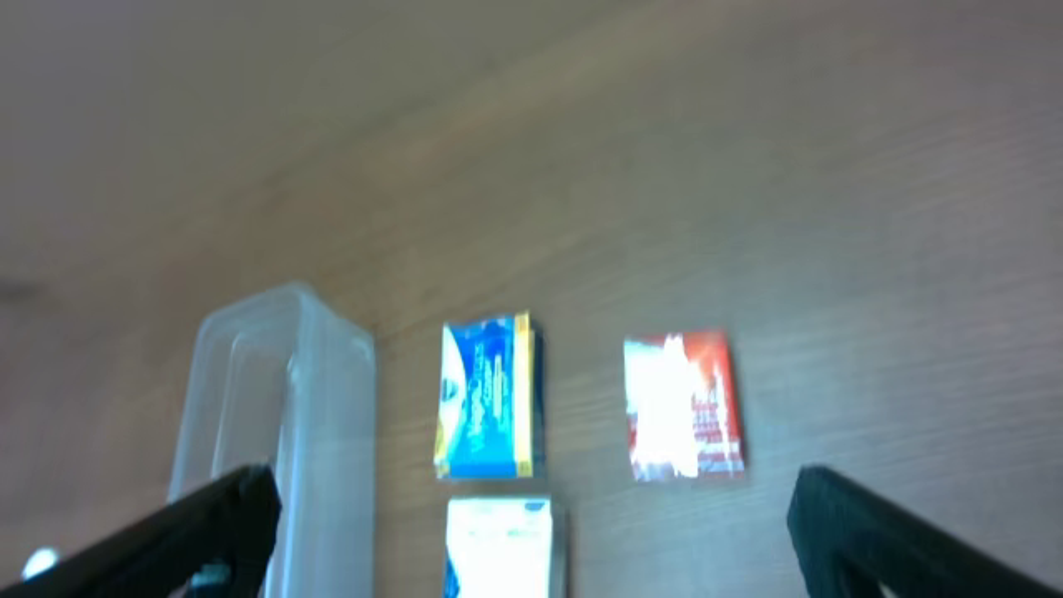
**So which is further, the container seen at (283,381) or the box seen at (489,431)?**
the container

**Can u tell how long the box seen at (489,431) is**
127 mm

